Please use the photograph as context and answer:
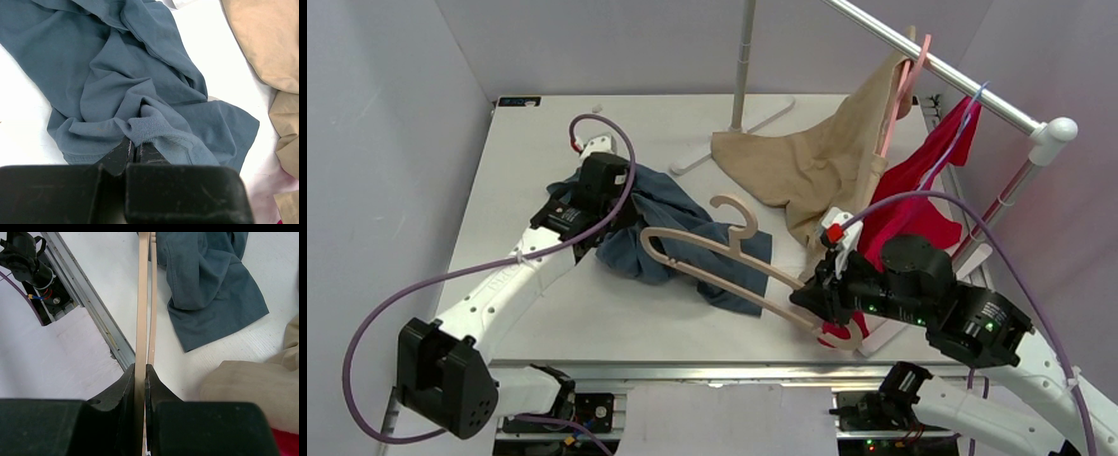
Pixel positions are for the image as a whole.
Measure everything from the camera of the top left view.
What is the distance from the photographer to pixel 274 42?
358 millimetres

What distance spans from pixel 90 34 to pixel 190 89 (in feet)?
0.563

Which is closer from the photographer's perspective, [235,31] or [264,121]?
[235,31]

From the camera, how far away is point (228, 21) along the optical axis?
343mm

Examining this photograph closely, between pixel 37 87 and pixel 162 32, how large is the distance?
19.7cm

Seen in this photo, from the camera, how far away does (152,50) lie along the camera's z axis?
0.250 m

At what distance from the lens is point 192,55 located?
330 millimetres

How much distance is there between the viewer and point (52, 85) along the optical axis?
258mm

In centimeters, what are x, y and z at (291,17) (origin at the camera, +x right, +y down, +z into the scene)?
(29.6, -19.7, 37.1)

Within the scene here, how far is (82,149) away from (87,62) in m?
0.125

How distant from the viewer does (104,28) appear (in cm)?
26.9

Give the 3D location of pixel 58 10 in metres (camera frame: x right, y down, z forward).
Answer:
(-0.122, -0.143, 0.251)

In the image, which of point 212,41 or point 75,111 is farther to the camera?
point 212,41

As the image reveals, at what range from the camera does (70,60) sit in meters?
0.256

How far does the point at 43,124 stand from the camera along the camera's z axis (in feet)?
0.898

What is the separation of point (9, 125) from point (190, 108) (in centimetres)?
27.3

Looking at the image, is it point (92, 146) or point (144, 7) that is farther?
point (144, 7)
